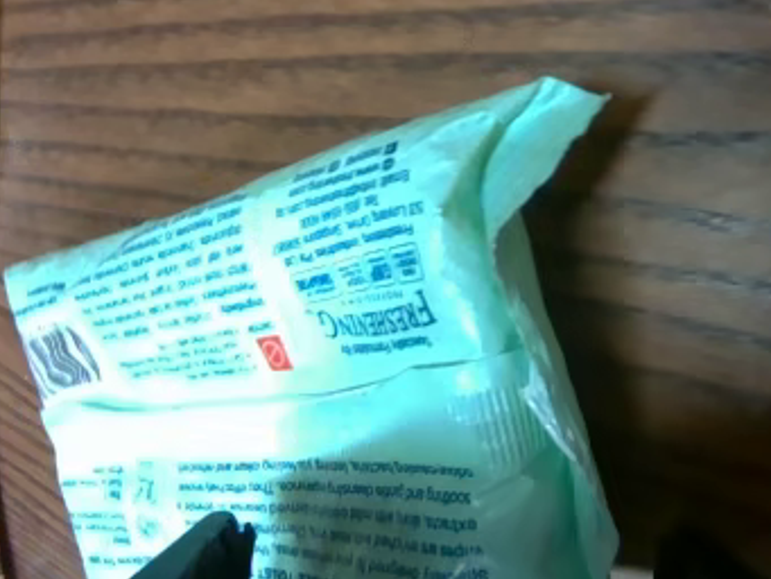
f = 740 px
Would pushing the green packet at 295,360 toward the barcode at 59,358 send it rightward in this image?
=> no
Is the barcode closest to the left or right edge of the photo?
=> left
